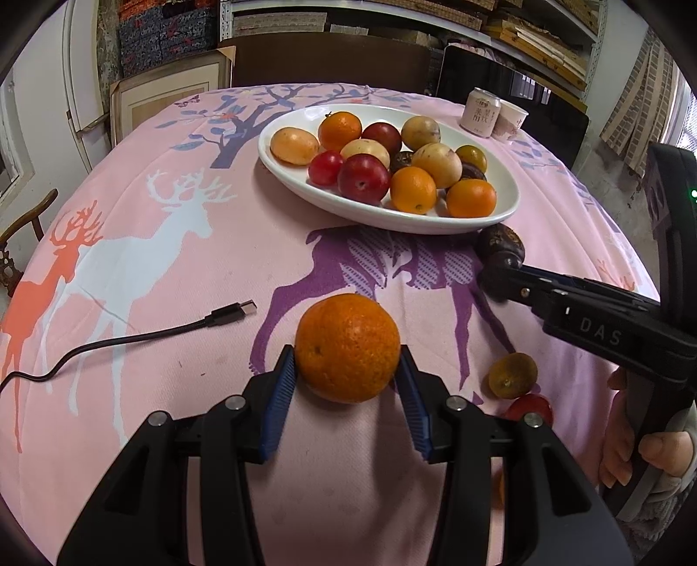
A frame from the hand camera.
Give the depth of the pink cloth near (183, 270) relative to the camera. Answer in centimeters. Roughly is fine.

15 cm.

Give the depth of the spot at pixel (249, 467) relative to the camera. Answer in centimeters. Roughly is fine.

10 cm.

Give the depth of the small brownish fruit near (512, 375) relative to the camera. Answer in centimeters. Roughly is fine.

11 cm.

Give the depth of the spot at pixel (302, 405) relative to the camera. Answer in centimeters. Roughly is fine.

12 cm.

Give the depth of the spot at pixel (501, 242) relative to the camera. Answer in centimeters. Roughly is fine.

18 cm.

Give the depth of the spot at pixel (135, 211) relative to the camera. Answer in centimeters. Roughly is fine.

18 cm.

